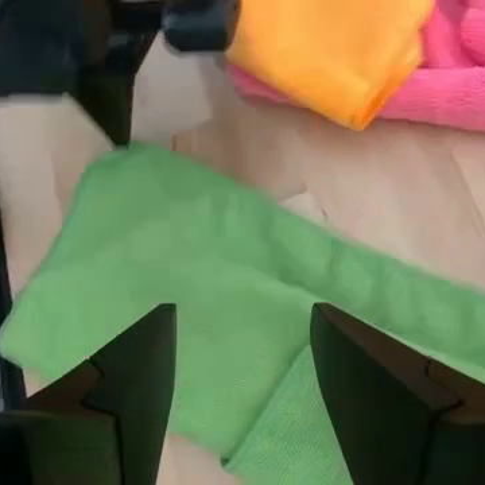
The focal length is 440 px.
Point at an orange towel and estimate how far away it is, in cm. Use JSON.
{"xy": [330, 49], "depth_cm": 26.7}
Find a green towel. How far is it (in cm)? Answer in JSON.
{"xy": [175, 237], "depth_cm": 31.5}
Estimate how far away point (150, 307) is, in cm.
31.0
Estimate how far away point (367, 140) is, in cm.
29.0
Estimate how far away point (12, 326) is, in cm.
33.5
